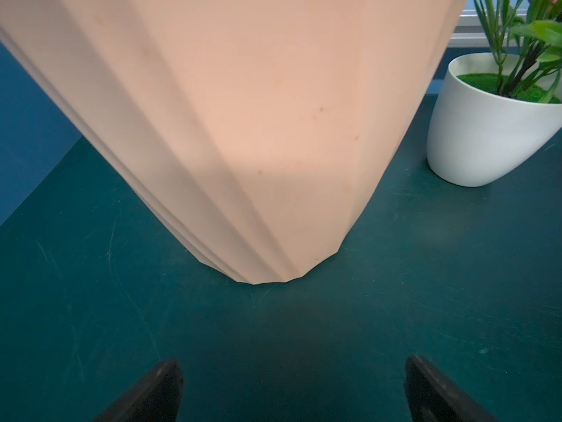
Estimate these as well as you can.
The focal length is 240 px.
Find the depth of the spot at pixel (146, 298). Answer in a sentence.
Seen from the camera, the spot at pixel (146, 298) lies at a depth of 0.166 metres.
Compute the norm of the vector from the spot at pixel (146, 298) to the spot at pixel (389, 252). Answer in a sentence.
The Euclidean distance from the spot at pixel (146, 298) to the spot at pixel (389, 252) measures 0.180 metres.
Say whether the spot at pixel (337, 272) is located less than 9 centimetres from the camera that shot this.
nope
